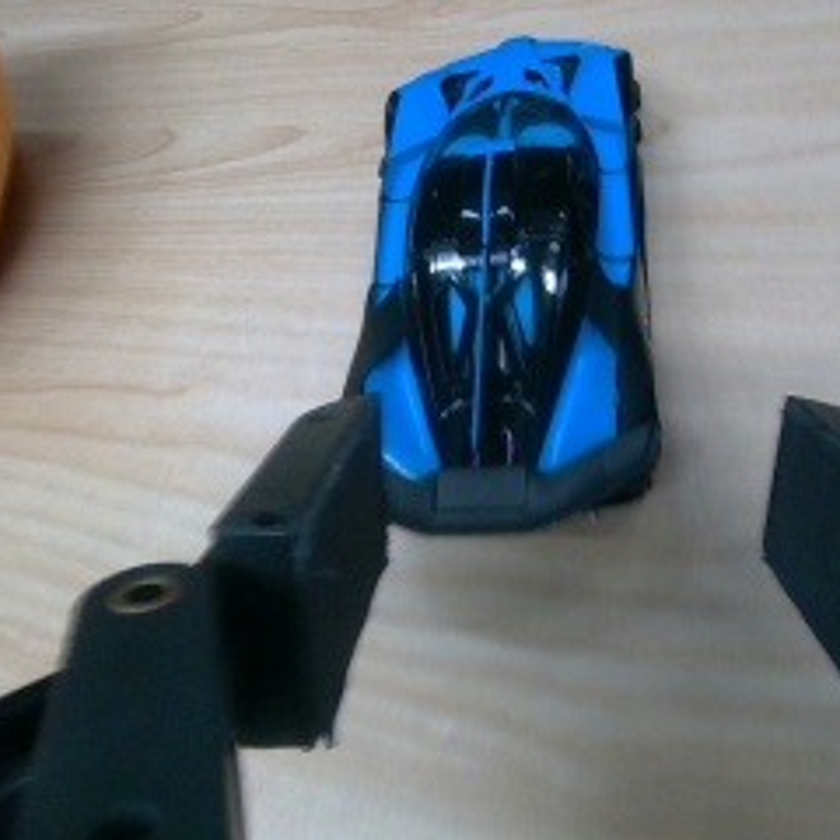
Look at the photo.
Input: Could you tell me the width of the blue toy car (centimetres)?
Output: 5.8
Input: Please tell me the depth of the blue toy car as seen from the camera. I need it in centimetres.
Output: 14.8
